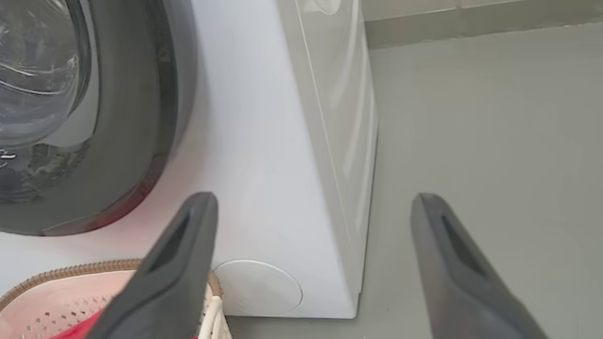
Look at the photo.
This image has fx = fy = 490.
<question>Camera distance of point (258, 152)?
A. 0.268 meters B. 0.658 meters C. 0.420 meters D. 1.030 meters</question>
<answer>C. 0.420 meters</answer>
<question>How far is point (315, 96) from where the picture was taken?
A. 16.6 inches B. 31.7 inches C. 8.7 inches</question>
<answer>A. 16.6 inches</answer>
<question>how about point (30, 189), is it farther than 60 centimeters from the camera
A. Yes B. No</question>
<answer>B. No</answer>
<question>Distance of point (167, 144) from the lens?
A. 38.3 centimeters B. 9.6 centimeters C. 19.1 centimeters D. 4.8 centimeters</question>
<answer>A. 38.3 centimeters</answer>
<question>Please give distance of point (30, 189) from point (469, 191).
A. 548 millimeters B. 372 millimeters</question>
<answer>A. 548 millimeters</answer>
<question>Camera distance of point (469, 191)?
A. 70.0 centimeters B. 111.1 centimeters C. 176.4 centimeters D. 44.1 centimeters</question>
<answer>A. 70.0 centimeters</answer>
